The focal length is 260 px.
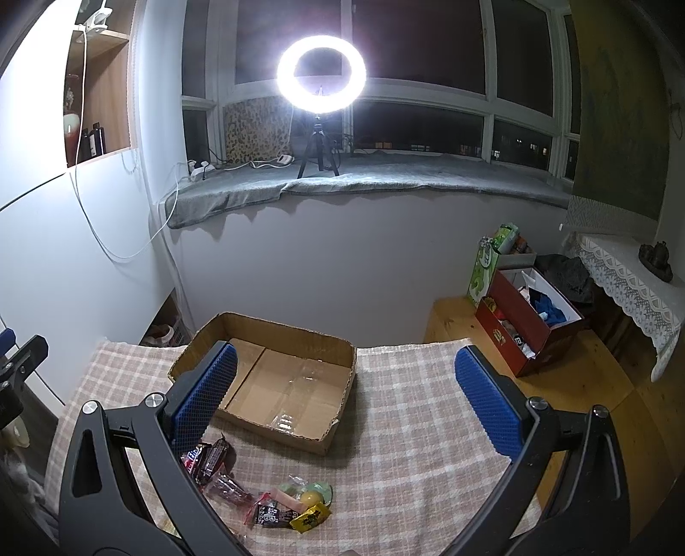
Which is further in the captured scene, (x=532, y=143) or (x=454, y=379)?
(x=532, y=143)

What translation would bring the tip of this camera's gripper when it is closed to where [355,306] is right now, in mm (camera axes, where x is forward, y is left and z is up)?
(808, -42, -93)

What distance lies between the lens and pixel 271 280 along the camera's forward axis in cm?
85.7

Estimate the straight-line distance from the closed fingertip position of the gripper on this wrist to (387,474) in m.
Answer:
0.263

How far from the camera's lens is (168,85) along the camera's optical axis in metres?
0.621

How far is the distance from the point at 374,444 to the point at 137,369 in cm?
45.3

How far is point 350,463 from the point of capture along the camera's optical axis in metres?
0.275

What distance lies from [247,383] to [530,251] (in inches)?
37.96

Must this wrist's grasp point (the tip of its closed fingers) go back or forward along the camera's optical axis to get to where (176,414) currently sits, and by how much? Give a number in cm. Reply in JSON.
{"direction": "back", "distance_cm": 6.8}

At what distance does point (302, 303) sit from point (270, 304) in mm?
117

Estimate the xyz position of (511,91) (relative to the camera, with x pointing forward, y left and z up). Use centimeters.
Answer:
(115.9, -109.2, 116.8)

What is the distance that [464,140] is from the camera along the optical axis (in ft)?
4.481

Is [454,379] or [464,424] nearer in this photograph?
[464,424]

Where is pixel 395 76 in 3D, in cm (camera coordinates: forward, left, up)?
(115.9, -28.6, 108.3)

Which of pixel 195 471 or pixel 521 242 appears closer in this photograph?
pixel 195 471

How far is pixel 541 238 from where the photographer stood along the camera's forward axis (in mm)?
855

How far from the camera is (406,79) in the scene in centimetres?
117.2

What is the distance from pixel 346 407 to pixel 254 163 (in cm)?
104.8

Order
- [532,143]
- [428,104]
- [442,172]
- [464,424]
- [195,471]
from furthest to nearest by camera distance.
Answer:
[532,143]
[428,104]
[442,172]
[464,424]
[195,471]

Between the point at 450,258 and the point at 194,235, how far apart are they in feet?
2.849

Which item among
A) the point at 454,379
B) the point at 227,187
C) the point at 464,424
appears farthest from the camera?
the point at 227,187

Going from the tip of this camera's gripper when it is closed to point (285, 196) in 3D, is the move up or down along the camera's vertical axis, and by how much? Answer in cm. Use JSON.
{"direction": "up", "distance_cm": 24.8}

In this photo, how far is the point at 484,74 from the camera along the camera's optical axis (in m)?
1.130

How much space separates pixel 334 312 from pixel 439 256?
416 millimetres

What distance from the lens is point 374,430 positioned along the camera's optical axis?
12.52 inches

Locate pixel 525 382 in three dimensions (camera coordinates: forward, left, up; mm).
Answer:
(584, -529, -327)

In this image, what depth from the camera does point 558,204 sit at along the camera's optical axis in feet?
2.549
